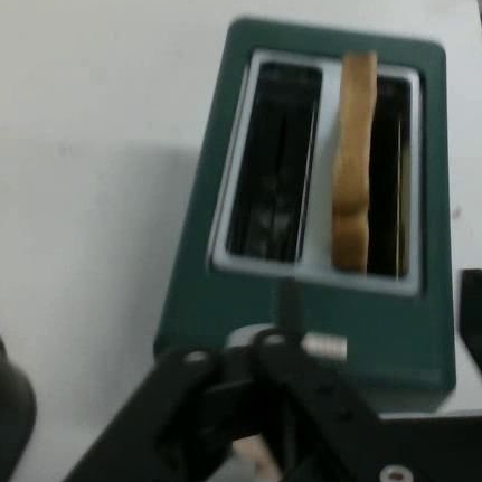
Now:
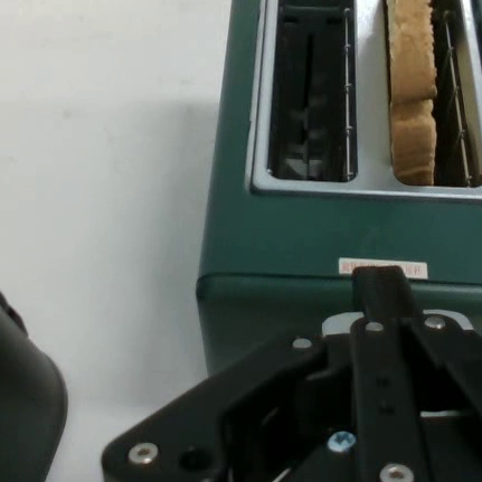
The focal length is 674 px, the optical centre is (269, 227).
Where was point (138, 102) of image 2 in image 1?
[129, 143]
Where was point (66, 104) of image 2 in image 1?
[63, 139]
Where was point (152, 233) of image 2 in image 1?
[129, 268]
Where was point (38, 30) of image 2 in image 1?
[45, 65]
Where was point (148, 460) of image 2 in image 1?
out of view
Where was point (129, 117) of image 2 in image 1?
[119, 157]
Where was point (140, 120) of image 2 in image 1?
[129, 160]
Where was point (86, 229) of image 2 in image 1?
[70, 259]
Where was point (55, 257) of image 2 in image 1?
[38, 283]
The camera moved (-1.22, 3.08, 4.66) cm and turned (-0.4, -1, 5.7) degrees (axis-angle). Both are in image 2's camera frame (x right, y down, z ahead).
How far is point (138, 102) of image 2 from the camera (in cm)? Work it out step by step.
Same point in image 1: (129, 143)
Lens distortion: small
Corrected for the turn = (129, 143) rotated by (0.4, 1, -5.7) degrees = (133, 152)
Parallax in y = 152 - 102 = 50 px
Pixels from centre = 152 - 227 = -75 px
Depth = (focal length × move down - pixels from centre × move ahead) / parallax = (674 × 3.08 - (-75) × 4.66) / 50 = (2075.92 - (-349.5)) / 50 = 2425.42 / 50 = 48.5 cm
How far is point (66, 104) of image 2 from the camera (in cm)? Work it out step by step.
Same point in image 1: (63, 139)
Lens distortion: small
Corrected for the turn = (63, 139) rotated by (0.4, 1, -5.7) degrees = (68, 155)
Parallax in y = 155 - 104 = 51 px
Pixels from centre = 155 - 227 = -72 px
Depth = (focal length × move down - pixels from centre × move ahead) / parallax = (674 × 3.08 - (-72) × 4.66) / 51 = (2075.92 - (-335.52)) / 51 = 2411.44 / 51 = 47.3 cm
